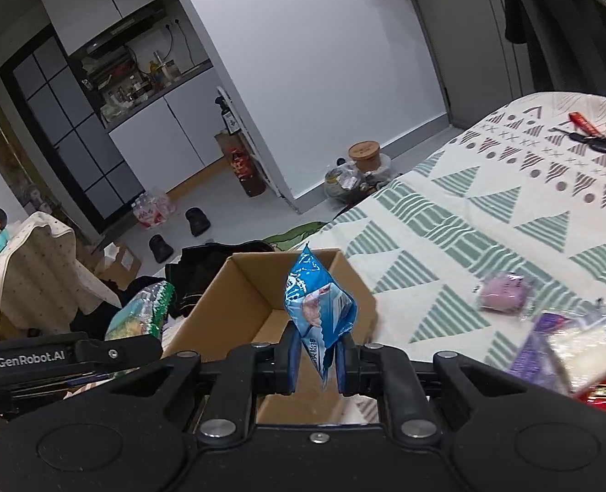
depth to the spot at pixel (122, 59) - 89.6 in
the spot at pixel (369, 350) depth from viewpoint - 3.9 in
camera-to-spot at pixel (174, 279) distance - 46.2 in
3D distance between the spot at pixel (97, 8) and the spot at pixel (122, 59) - 22.7 in
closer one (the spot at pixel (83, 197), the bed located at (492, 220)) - the bed located at (492, 220)
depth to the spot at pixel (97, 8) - 68.3 in
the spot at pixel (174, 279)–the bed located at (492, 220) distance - 42.2 in
